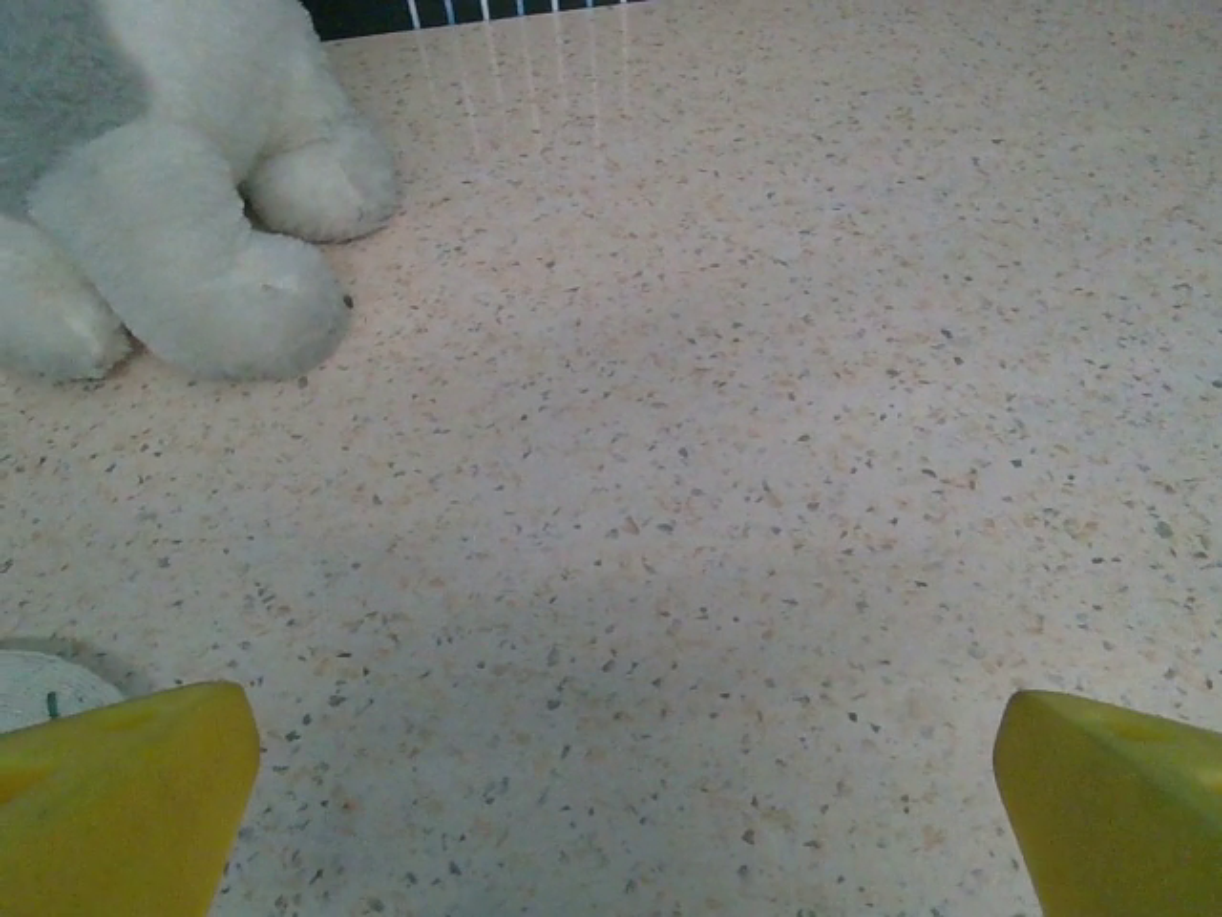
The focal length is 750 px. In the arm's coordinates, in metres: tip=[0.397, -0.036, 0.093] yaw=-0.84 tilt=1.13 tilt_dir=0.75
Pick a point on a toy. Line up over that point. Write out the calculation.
Toy: pixel (159, 115)
Spot straight below the gripper: (632, 854)
Error right in the picture ≈ -0.126 m
Error up in the picture ≈ 0.162 m
Picture right, in the arm's axes = (cos(yaw), sin(yaw)) = (cos(-0.84), sin(-0.84)) = (0.667, -0.745)
Picture up, in the arm's axes = (-sin(yaw), cos(yaw)) = (0.745, 0.667)
Move = error right × picture right + error up × picture up = -0.126 × (0.667, -0.745) + 0.162 × (0.745, 0.667) = (0.037, 0.202) m
Goal = tip + move = (0.397, -0.036) + (0.037, 0.202) = (0.434, 0.166) m
Distance to move = √(0.037² + 0.202²) = 0.205 m
Lined up before moving (within 0.02 m)? 0.205 ≥ 0.02, so no
